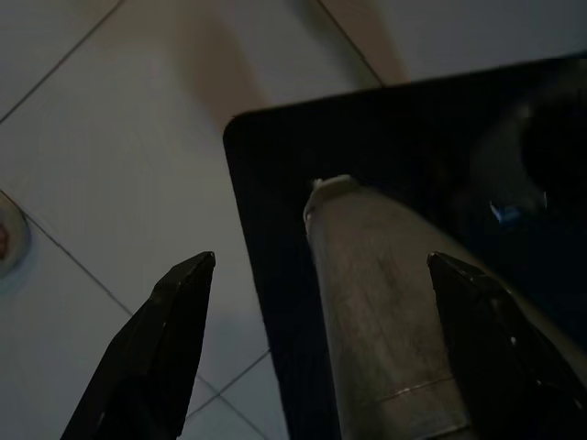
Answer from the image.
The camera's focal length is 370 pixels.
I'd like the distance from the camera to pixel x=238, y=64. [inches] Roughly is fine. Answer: 22
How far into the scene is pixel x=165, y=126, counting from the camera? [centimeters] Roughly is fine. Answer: 55
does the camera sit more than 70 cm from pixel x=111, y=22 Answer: no
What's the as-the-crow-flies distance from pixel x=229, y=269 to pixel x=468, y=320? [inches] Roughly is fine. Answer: 21
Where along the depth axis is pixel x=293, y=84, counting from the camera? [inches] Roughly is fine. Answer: 22
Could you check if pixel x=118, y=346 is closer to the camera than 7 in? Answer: yes
